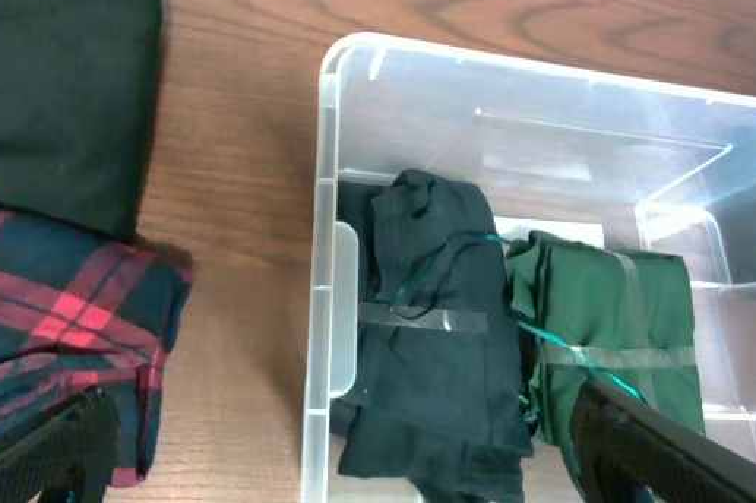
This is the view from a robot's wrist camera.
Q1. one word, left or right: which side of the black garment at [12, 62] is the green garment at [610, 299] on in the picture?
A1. Right

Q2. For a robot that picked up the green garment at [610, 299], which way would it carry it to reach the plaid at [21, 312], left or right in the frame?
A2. Left

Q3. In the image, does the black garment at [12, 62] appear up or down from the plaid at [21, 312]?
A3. Up

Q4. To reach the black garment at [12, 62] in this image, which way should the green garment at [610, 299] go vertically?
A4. Up

